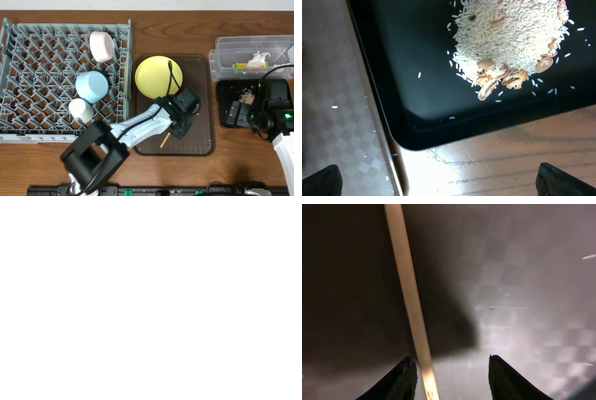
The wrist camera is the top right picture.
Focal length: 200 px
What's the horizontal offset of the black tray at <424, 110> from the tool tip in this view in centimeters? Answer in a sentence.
My estimate is 1.3cm left.
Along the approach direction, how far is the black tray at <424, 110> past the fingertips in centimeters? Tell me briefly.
13.6cm in the pointing direction.
